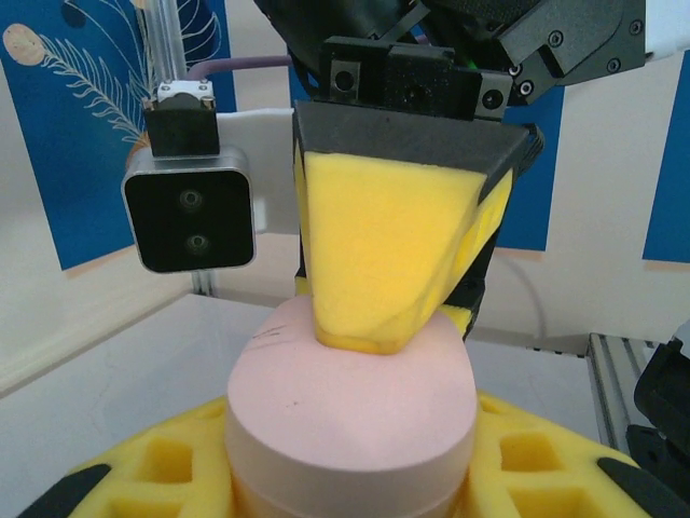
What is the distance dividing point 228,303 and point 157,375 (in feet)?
0.758

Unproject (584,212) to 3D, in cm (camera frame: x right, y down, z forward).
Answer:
(33.9, -6.6, 59.6)

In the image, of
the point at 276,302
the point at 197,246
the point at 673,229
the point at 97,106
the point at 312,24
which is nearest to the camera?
the point at 197,246

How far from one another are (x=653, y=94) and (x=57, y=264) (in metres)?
0.850

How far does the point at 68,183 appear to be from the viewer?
0.632 metres

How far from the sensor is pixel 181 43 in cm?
75.8

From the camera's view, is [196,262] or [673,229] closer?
[196,262]

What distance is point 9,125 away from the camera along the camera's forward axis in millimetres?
553

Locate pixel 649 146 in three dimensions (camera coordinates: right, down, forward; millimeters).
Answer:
(394, -145, 543)

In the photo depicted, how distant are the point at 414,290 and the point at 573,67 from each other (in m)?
0.161

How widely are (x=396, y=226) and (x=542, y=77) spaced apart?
0.496 feet

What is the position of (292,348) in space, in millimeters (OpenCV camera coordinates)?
(-9, 15, 72)

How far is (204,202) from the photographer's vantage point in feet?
0.481

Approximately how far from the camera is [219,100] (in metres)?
0.769

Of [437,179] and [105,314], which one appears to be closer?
[437,179]

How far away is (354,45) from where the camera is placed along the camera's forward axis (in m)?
0.126

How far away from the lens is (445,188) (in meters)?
0.074

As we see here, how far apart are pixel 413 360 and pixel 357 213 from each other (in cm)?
2.7

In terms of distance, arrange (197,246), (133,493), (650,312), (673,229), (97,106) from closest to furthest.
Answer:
(133,493)
(197,246)
(673,229)
(650,312)
(97,106)

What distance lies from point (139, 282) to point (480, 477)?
81.2cm

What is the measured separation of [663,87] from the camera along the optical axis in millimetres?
520

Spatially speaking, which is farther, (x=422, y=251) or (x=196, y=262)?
(x=196, y=262)

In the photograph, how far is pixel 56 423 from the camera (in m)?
0.501
